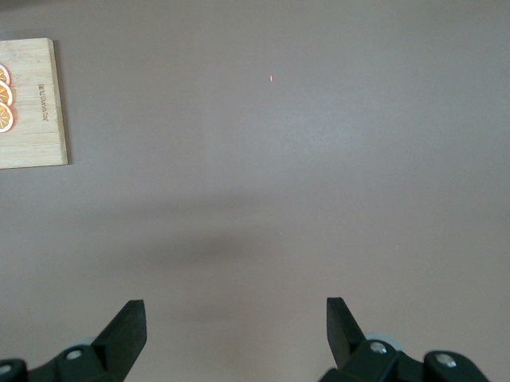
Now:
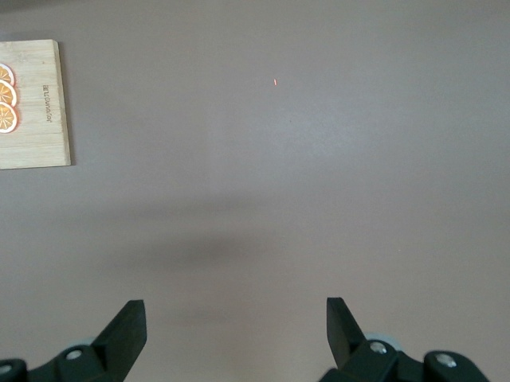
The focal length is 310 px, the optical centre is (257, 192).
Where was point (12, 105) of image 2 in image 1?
[8, 104]
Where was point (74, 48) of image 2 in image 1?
[69, 47]
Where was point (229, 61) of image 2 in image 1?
[225, 58]
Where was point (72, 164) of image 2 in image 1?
[69, 163]
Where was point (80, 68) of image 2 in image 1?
[76, 67]
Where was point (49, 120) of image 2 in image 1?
[45, 119]
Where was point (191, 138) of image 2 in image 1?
[188, 136]
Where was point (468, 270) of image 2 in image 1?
[467, 265]
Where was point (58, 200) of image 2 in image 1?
[56, 199]
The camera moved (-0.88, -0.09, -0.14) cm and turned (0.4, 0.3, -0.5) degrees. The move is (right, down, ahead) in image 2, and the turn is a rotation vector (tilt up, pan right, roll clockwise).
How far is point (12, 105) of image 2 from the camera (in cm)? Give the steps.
Same point in image 1: (8, 104)
Lens distortion: small
Without the rotation = (8, 104) rotated by (-0.4, -0.3, 0.5) degrees = (7, 104)
Disparity in x = 7 - 12 = -5 px, too small to triangulate
Depth: about 58.6 cm
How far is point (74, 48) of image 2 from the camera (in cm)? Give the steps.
Same point in image 1: (69, 47)
Lens distortion: small
Without the rotation = (69, 47) rotated by (-0.4, -0.3, 0.5) degrees = (69, 48)
Disparity in x = 69 - 74 = -5 px, too small to triangulate
Depth: about 58.8 cm
